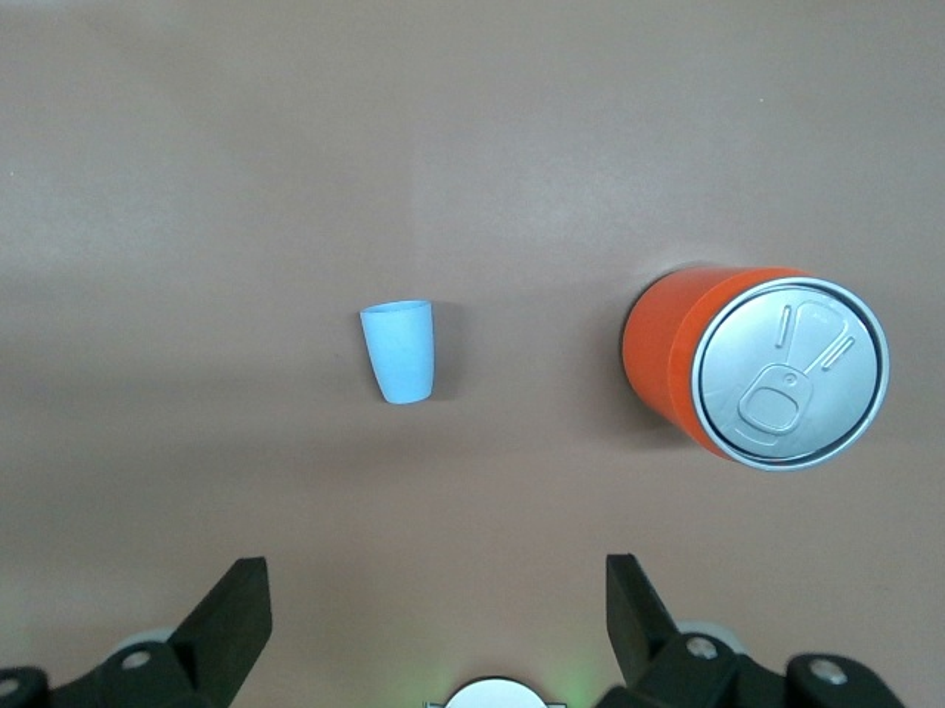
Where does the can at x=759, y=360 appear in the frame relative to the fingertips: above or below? Above.
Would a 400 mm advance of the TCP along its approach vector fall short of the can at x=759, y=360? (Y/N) N.
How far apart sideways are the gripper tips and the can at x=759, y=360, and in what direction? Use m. right 0.248
